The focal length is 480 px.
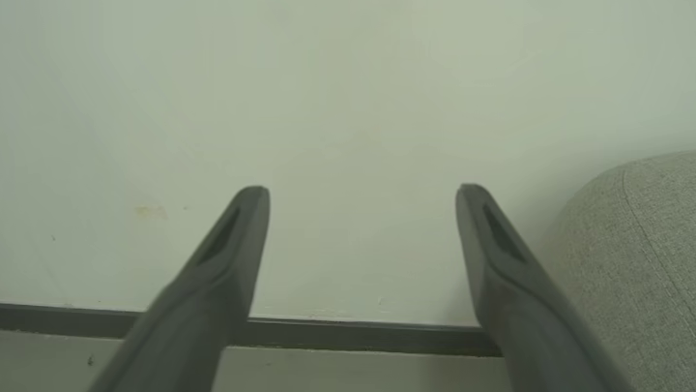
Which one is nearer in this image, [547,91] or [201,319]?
[201,319]

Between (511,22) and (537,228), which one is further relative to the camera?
(537,228)

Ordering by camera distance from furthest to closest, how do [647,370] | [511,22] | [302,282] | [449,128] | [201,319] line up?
[302,282]
[449,128]
[511,22]
[647,370]
[201,319]

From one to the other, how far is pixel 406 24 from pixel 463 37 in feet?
0.146

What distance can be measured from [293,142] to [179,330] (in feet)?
1.173

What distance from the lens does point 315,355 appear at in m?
0.579

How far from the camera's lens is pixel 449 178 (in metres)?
0.429

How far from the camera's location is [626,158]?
0.391 m

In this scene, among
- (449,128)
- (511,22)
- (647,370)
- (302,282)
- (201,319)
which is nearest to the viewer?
(201,319)

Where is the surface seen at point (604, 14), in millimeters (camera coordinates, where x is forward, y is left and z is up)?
(327, -186, 132)

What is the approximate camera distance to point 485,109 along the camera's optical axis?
1.261ft

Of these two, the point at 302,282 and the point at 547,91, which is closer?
the point at 547,91

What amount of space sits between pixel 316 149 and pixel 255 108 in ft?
0.206

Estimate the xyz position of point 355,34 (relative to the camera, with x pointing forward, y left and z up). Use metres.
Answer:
(0.363, -0.006, 0.125)

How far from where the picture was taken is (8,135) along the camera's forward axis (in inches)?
18.41

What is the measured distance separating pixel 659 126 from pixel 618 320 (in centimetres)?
20.4

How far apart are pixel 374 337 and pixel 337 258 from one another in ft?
0.402

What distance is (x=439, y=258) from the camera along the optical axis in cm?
48.7

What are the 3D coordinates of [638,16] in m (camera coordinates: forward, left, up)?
(0.324, -0.211, 0.130)

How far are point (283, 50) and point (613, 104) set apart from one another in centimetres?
26.8

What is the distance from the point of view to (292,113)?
41.2cm

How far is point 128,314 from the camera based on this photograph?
595mm

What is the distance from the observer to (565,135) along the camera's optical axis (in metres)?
0.387
